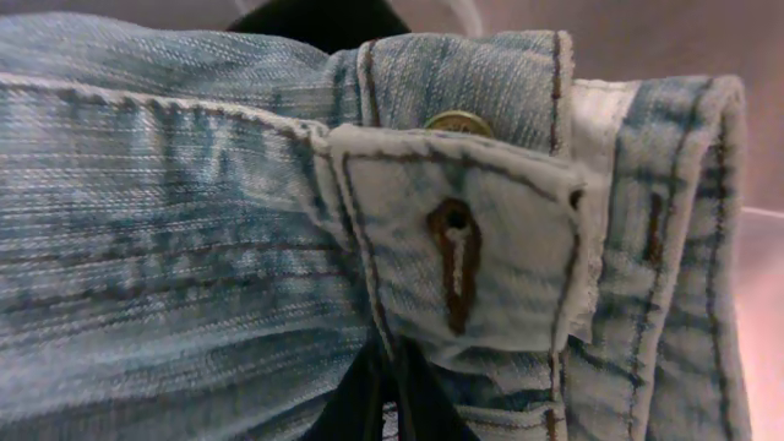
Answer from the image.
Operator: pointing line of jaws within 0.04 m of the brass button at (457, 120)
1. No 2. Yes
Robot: 1
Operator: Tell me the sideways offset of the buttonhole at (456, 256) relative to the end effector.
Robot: Right: 1.3 cm
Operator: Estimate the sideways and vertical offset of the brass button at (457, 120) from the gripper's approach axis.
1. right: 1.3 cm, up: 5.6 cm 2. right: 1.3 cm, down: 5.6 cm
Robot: 1
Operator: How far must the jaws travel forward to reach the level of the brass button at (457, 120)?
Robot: 0.6 cm
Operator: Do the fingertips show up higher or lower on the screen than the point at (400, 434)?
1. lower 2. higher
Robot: 2
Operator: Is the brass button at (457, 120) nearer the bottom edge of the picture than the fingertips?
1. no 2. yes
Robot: 1
